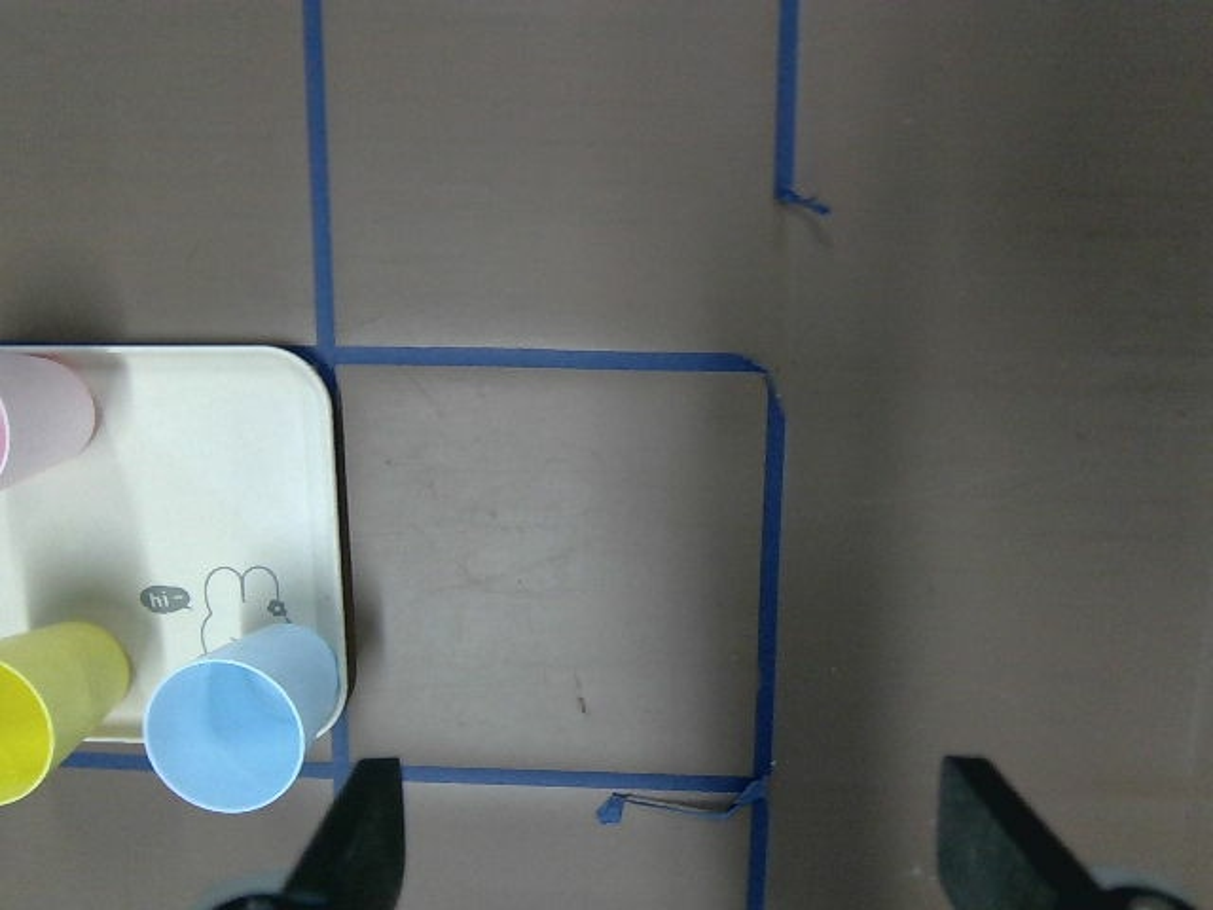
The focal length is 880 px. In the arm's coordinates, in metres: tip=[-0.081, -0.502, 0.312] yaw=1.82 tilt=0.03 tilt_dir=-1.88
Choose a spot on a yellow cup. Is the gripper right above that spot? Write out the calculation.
Yellow cup: at (65, 672)
Spot straight below the gripper: (653, 507)
Error right in the picture ≈ -0.296 m
Error up in the picture ≈ -0.069 m
Picture right, in the arm's axes = (cos(yaw), sin(yaw)) = (cos(1.82), sin(1.82)) = (-0.247, 0.969)
Picture up, in the arm's axes = (-sin(yaw), cos(yaw)) = (-0.969, -0.247)
Move = error right × picture right + error up × picture up = -0.296 × (-0.247, 0.969) + (-0.069) × (-0.969, -0.247) = (0.140, -0.270) m
New position = tip + move = (-0.081, -0.502) + (0.140, -0.270) = (0.059, -0.772) m
Distance to move = √(0.140² + (-0.270)²) = 0.304 m
Lined up (within 0.02 m)? 0.304 ≥ 0.02, so no
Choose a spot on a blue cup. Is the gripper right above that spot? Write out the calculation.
Blue cup: at (234, 719)
Spot straight below the gripper: (653, 507)
Error right in the picture ≈ -0.227 m
Error up in the picture ≈ -0.107 m
Picture right, in the arm's axes = (cos(yaw), sin(yaw)) = (cos(1.82), sin(1.82)) = (-0.247, 0.969)
Picture up, in the arm's axes = (-sin(yaw), cos(yaw)) = (-0.969, -0.247)
Move = error right × picture right + error up × picture up = -0.227 × (-0.247, 0.969) + (-0.107) × (-0.969, -0.247) = (0.160, -0.194) m
New position = tip + move = (-0.081, -0.502) + (0.160, -0.194) = (0.079, -0.696) m
Distance to move = √(0.160² + (-0.194)²) = 0.251 m
Lined up (within 0.02 m)? 0.251 ≥ 0.02, so no
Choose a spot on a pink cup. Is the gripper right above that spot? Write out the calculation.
Pink cup: at (48, 416)
Spot straight below the gripper: (653, 507)
Error right in the picture ≈ -0.295 m
Error up in the picture ≈ 0.058 m
Picture right, in the arm's axes = (cos(yaw), sin(yaw)) = (cos(1.82), sin(1.82)) = (-0.247, 0.969)
Picture up, in the arm's axes = (-sin(yaw), cos(yaw)) = (-0.969, -0.247)
Move = error right × picture right + error up × picture up = -0.295 × (-0.247, 0.969) + 0.058 × (-0.969, -0.247) = (0.017, -0.300) m
New position = tip + move = (-0.081, -0.502) + (0.017, -0.300) = (-0.064, -0.802) m
Distance to move = √(0.017² + (-0.300)²) = 0.300 m
Lined up (within 0.02 m)? 0.300 ≥ 0.02, so no
